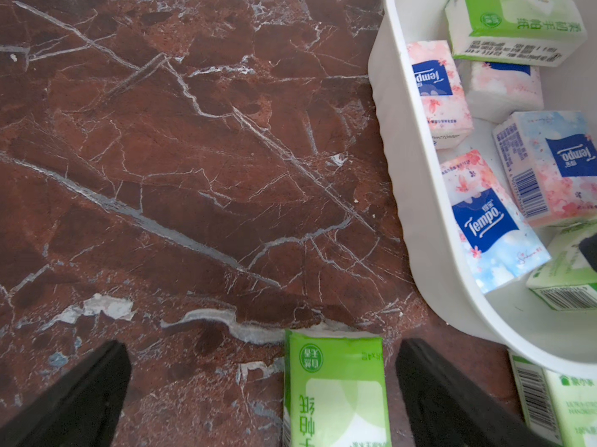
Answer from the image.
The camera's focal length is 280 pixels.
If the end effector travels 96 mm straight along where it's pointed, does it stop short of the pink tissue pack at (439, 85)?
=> yes
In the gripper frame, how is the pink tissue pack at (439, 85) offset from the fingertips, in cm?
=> The gripper should go 12.6 cm right, 6.1 cm up and 14.9 cm forward.
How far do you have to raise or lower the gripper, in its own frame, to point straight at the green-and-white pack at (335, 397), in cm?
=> You'd move 6.0 cm down.
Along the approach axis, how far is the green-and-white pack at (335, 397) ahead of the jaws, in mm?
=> The green-and-white pack at (335, 397) is 20 mm ahead.
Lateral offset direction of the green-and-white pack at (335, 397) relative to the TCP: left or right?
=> Confirmed: right.
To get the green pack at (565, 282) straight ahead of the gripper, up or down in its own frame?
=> For pointing at the green pack at (565, 282), the required vertical shift in the gripper's own frame is down.
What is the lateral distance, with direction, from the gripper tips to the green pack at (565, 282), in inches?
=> Probably 6.9 in right.
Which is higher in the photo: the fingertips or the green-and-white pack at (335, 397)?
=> The fingertips are higher in the photo.
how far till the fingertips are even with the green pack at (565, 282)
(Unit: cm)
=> Around 6.2 cm to go.
